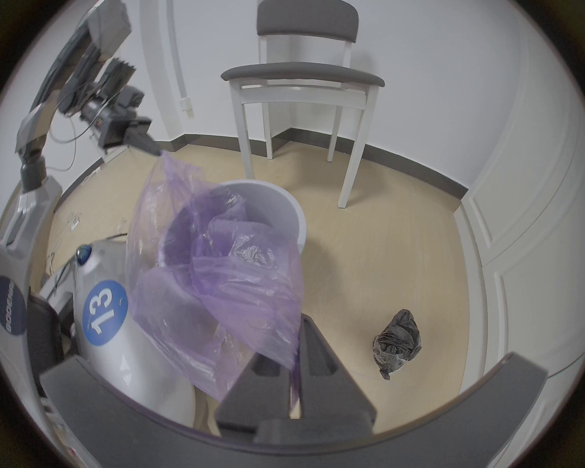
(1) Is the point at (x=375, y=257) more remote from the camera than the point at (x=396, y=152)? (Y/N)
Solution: N
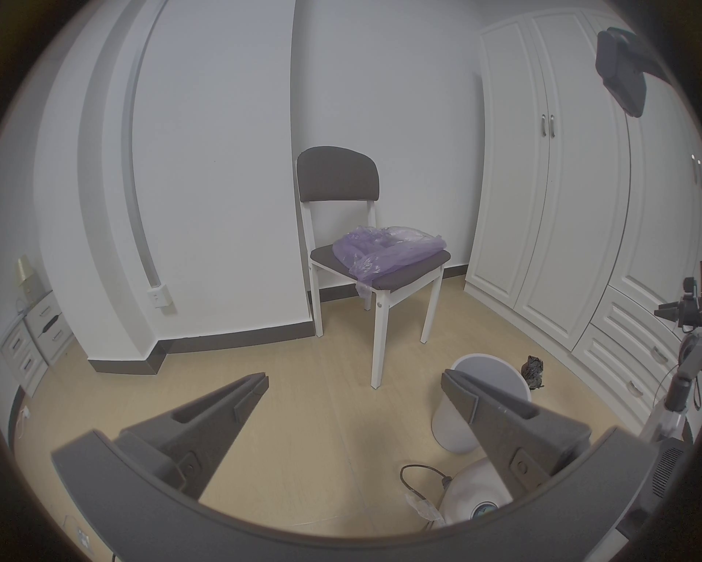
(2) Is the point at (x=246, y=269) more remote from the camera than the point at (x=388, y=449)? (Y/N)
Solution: Y
